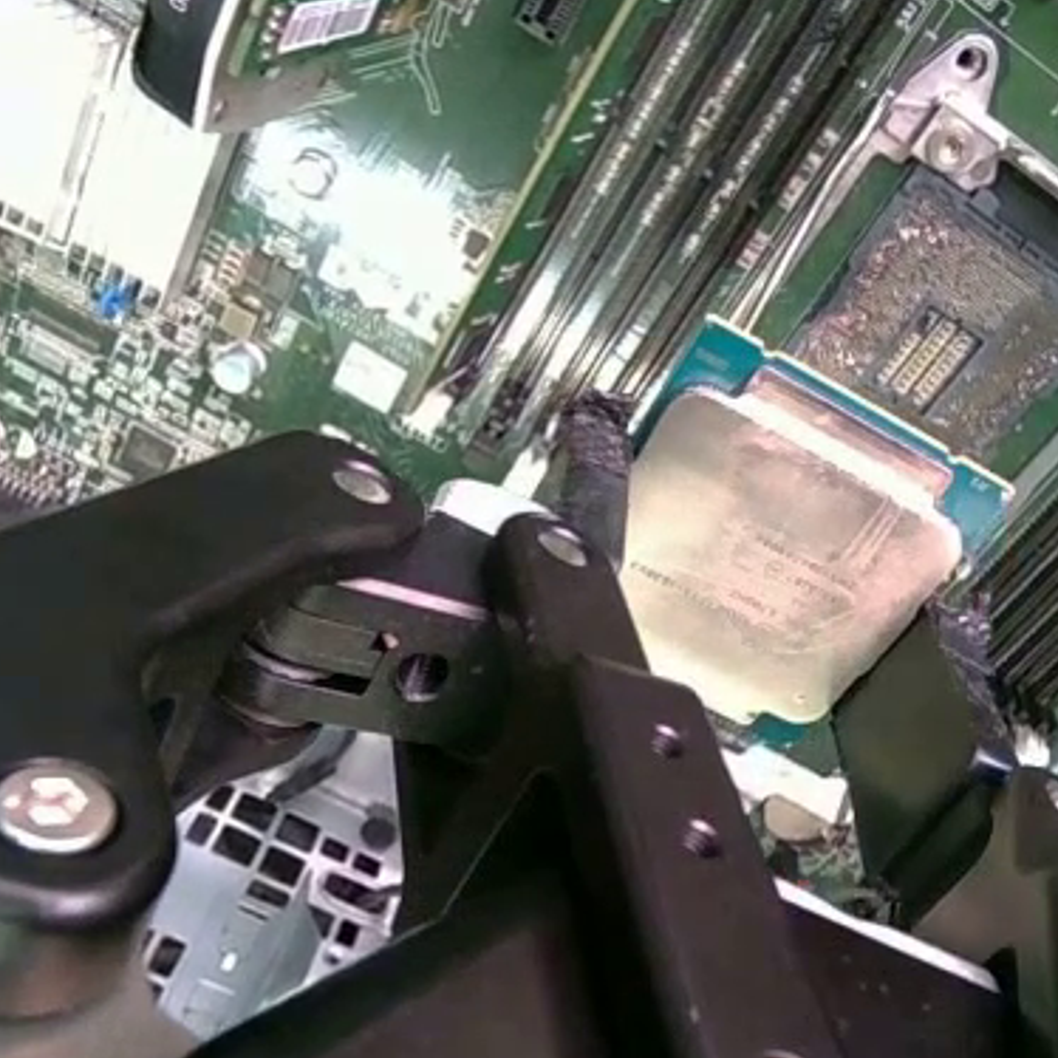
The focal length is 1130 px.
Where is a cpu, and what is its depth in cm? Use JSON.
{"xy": [796, 553], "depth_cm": 14.3}
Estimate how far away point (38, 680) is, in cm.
6.8
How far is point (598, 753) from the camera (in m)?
0.08
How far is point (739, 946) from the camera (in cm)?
7.1
